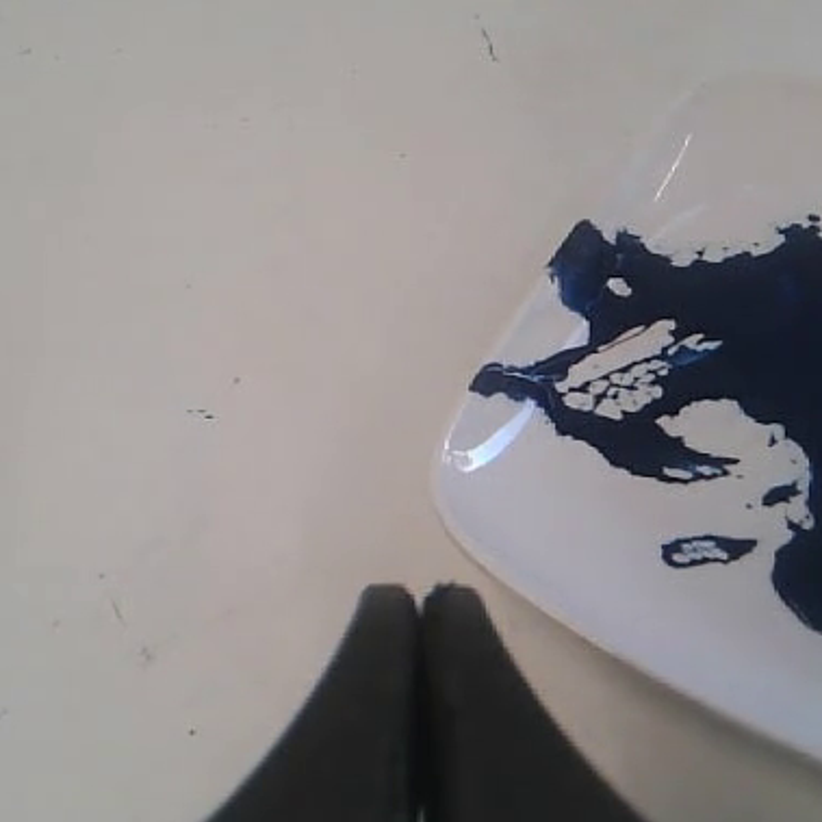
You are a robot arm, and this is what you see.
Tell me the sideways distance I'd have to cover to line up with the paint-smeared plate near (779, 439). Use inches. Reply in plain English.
Lining my fingers up with the paint-smeared plate near (779, 439) takes a sideways move of 3.9 in right.
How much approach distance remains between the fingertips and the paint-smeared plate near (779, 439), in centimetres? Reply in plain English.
For the fingertips to be even with the paint-smeared plate near (779, 439), the arm must advance 16.6 cm.
